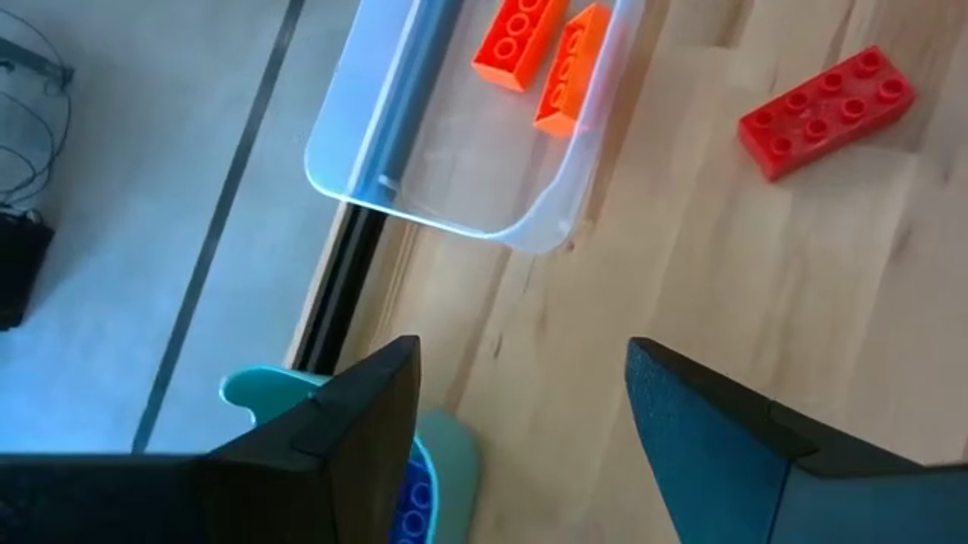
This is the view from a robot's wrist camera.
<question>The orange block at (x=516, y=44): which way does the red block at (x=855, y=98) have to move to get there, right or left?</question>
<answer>left</answer>
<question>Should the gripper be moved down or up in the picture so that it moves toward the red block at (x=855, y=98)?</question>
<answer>up</answer>
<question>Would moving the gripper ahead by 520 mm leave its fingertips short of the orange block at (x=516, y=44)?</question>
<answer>nope</answer>
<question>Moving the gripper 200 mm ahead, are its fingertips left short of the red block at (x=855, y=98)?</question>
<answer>nope</answer>
